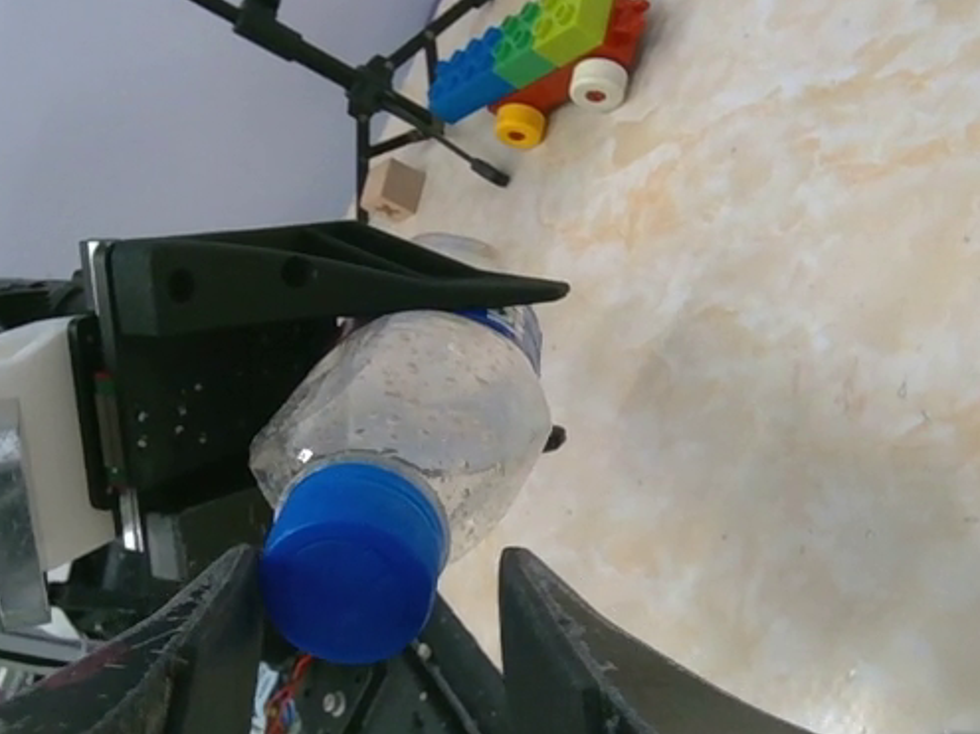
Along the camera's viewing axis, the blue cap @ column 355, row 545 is 13.5 cm out.
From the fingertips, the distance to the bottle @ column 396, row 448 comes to 2.5 cm.
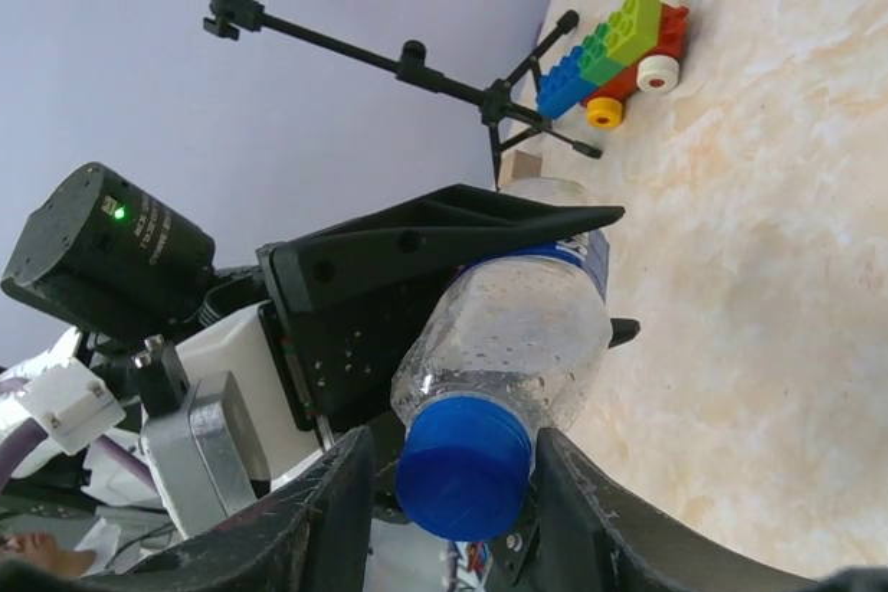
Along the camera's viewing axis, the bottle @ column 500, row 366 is 16.5 cm out.
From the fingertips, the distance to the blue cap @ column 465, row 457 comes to 1.6 cm.
